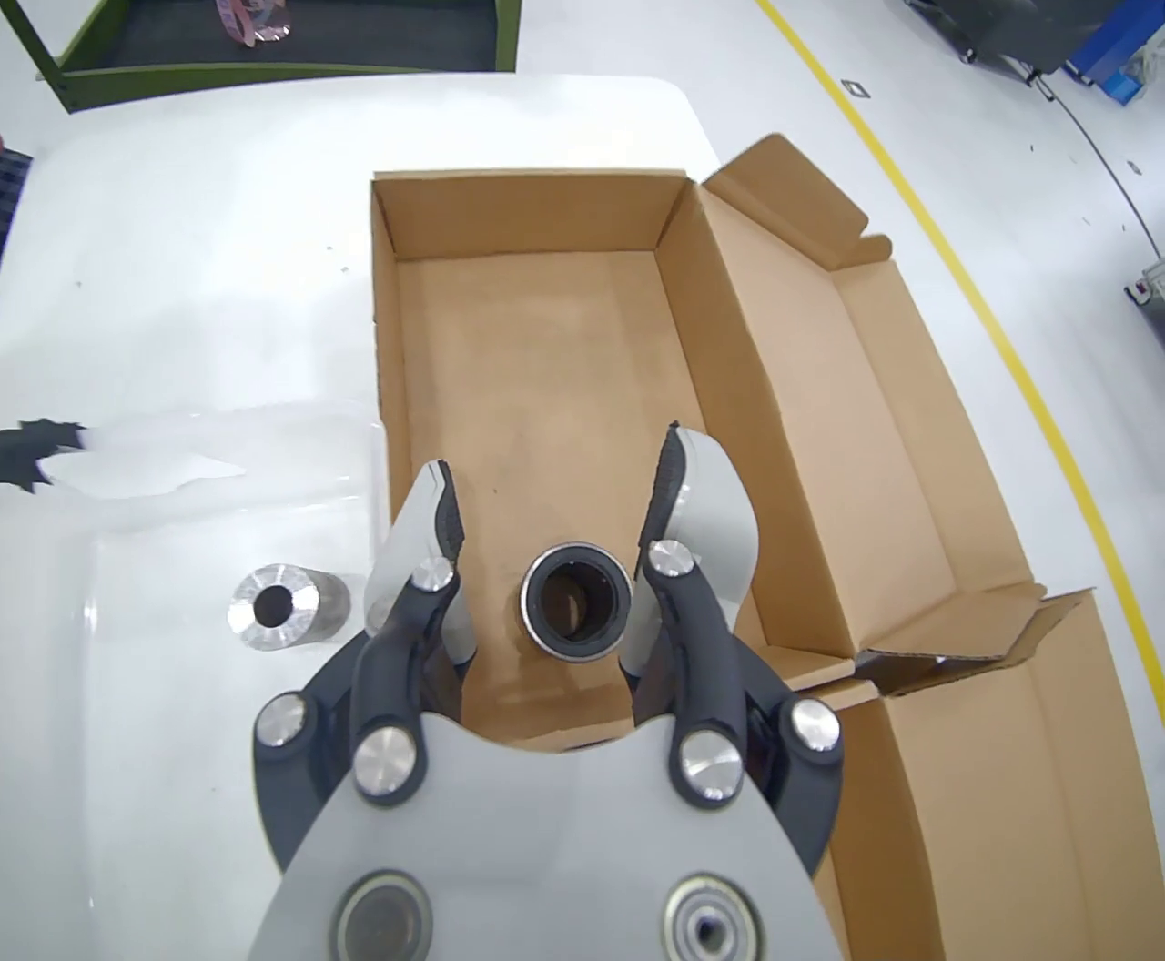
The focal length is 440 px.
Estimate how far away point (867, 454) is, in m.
0.294
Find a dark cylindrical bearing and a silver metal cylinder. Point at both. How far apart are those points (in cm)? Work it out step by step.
Dark cylindrical bearing: at (576, 591), depth ≈ 24.1 cm
Silver metal cylinder: at (280, 605), depth ≈ 19.5 cm
Difference across the image ≈ 13.6 cm
Depth difference = 24.1 − 19.5 = 4.6 cm
Straight-line distance = √(difference across the image² + depth difference²) = √(13.6² + 4.6²) = 14.4 cm
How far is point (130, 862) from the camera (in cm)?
18.8
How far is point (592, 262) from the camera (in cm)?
33.6
